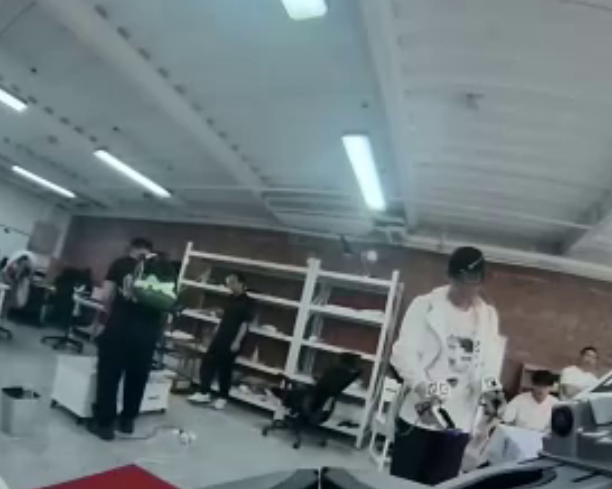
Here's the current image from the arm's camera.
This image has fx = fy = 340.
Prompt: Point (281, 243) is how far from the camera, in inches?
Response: roughly 196.2 in

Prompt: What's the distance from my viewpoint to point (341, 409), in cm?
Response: roughly 377.4 cm

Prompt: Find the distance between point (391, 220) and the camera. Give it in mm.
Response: roughly 4314 mm

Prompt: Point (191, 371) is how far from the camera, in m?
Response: roughly 4.345 m

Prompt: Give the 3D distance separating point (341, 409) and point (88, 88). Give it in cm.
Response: roughly 459.5 cm

